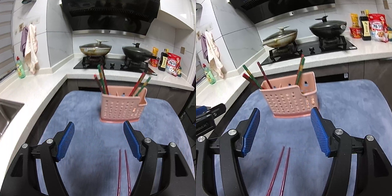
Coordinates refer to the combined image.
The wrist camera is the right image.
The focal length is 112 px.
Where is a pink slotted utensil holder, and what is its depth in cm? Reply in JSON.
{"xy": [290, 102], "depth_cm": 37.4}
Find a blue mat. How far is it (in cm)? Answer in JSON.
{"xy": [356, 105], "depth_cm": 35.4}
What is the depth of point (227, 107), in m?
0.55
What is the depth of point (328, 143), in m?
0.07
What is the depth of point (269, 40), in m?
0.84
